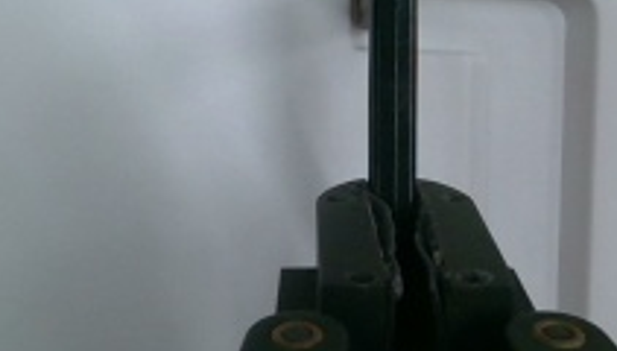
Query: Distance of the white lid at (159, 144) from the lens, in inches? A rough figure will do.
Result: roughly 7 inches
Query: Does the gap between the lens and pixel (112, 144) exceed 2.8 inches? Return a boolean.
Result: true
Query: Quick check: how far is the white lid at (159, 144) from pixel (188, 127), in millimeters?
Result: roughly 9 millimeters
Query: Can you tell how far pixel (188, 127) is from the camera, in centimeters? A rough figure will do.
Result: roughly 17 centimeters
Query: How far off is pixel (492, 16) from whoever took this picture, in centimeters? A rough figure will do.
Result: roughly 18 centimeters
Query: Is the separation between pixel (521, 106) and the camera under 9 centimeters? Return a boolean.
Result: false
